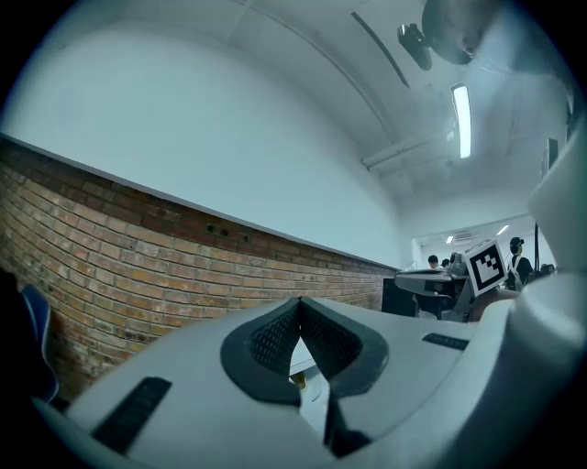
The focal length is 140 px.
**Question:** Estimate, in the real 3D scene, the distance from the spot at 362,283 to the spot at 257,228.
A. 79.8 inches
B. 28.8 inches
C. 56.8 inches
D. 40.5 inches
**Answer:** C

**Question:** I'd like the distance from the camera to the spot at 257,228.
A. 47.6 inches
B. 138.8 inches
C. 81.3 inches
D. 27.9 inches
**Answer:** D

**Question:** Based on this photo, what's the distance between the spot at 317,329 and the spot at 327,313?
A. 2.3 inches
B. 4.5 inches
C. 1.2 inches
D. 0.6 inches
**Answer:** D

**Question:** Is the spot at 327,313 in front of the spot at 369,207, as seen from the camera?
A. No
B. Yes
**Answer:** B

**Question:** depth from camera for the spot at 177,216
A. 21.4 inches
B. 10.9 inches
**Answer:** A

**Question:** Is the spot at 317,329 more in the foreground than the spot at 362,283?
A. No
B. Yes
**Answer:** B

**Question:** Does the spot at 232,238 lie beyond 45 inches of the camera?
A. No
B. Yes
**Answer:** A

